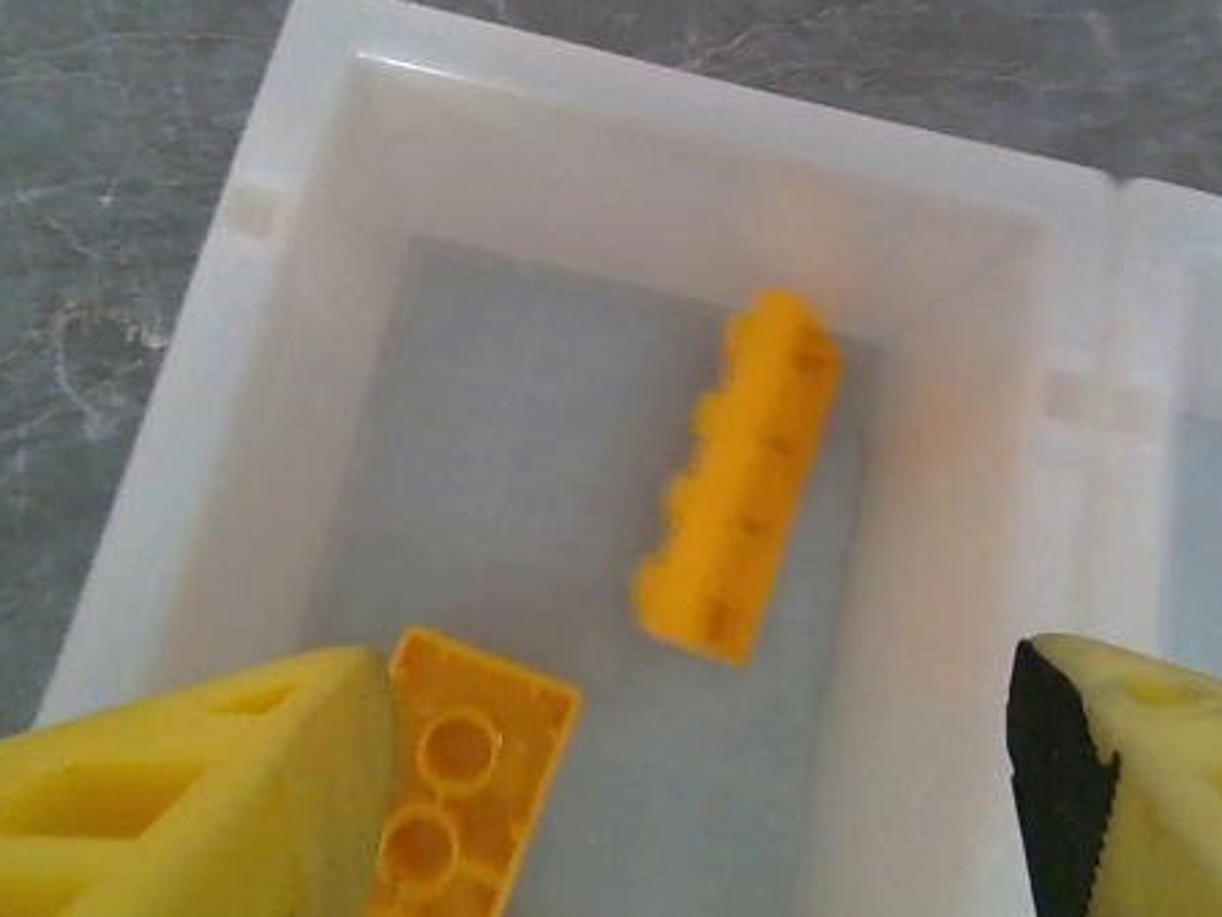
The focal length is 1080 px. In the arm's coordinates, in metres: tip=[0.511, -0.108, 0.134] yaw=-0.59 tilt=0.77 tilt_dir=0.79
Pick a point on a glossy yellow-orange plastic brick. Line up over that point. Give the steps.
Glossy yellow-orange plastic brick: pixel (702, 590)
Where the gripper would land: (591, 663)
Error right in the picture: about 0.016 m
Error up in the picture: about 0.012 m
Picture right, in the arm's axes = (cos(yaw), sin(yaw)) = (cos(-0.59), sin(-0.59)) = (0.831, -0.556)
Picture up, in the arm's axes = (-sin(yaw), cos(yaw)) = (0.556, 0.831)
Move = error right * picture right + error up * picture up = 0.016 * (0.831, -0.556) + 0.012 * (0.556, 0.831) = (0.020, 0.001) m
Goal = tip + move = (0.511, -0.108) + (0.020, 0.001) = (0.531, -0.107) m
Length of the move = sqrt(0.020^2 + 0.001^2) = 0.02002 m
Lined up before moving (within 0.02 m)? 0.02002 >= 0.02, so no
